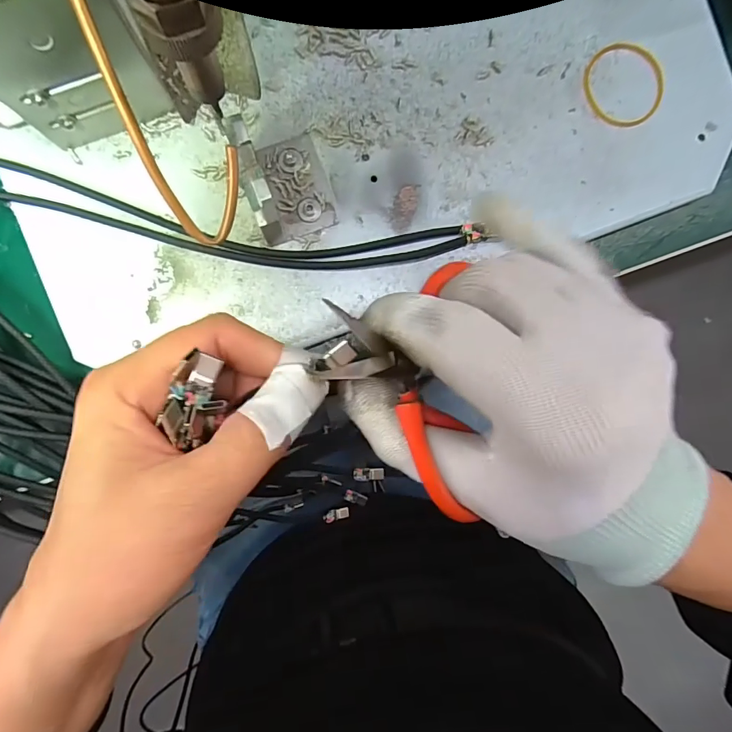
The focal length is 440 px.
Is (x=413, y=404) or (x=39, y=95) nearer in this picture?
(x=413, y=404)

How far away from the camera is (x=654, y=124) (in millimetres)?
254

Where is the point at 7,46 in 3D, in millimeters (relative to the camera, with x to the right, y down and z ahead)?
(-132, -117, 163)

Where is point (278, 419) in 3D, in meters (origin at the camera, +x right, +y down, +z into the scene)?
(-0.027, 0.017, 0.140)

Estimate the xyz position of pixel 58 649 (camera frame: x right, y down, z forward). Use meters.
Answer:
(-0.095, 0.088, 0.138)

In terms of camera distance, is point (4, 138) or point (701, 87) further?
point (701, 87)

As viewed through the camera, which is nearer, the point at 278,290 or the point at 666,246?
the point at 278,290

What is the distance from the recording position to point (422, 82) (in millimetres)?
245

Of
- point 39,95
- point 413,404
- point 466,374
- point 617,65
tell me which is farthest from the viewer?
point 617,65

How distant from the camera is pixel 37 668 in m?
0.138

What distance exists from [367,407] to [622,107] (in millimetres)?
240

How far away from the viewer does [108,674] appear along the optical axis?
179 millimetres

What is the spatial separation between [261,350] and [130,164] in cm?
15.0

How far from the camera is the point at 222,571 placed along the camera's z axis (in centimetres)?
43.1

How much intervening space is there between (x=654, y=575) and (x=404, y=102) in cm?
24.7

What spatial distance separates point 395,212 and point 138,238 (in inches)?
5.36

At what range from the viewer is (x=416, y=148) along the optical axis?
0.802 ft

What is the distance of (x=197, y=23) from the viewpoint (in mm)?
104

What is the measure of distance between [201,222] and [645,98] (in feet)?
0.846

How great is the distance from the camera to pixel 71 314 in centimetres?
22.8

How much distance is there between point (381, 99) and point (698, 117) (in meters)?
0.186

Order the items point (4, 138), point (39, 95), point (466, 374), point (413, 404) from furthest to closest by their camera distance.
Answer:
point (4, 138)
point (39, 95)
point (413, 404)
point (466, 374)

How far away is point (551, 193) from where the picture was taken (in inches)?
9.85
